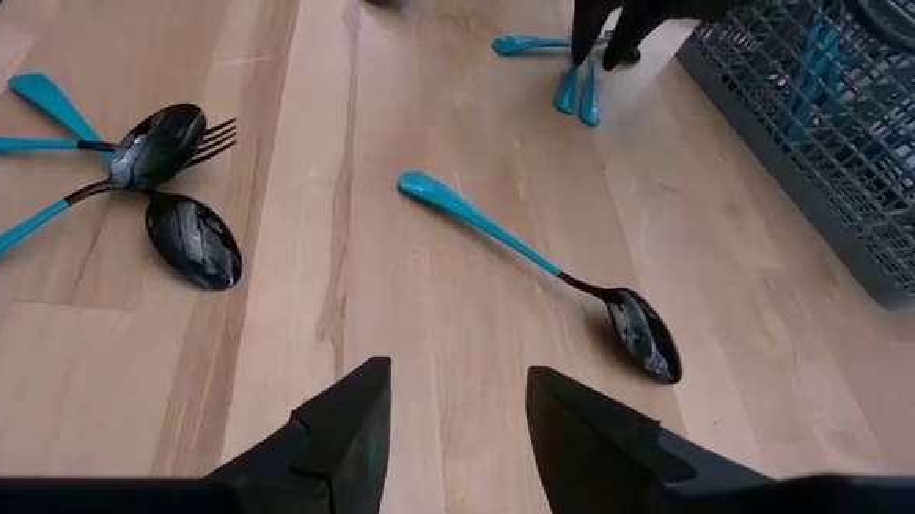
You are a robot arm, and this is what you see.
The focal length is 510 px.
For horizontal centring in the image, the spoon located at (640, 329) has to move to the left.
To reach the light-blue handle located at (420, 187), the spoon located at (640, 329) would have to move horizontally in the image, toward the left.
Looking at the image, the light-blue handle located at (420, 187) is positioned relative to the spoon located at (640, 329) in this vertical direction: up.
